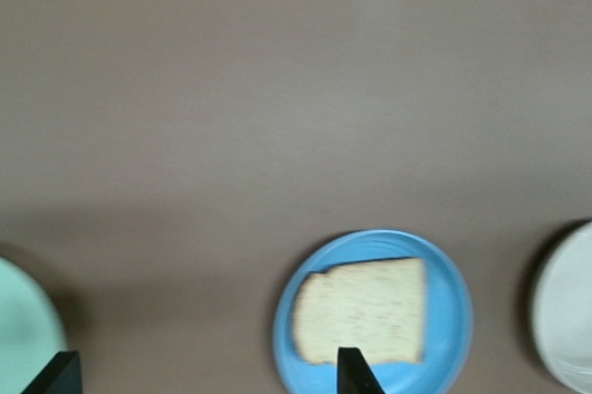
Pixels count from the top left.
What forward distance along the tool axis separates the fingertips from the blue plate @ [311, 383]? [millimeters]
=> 244 mm
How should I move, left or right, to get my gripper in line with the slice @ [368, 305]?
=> right
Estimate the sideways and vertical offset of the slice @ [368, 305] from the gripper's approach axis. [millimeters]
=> right 135 mm / down 67 mm
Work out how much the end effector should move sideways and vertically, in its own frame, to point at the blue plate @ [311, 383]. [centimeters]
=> right 8.0 cm / down 14.3 cm
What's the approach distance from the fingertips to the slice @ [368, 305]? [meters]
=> 0.251 m
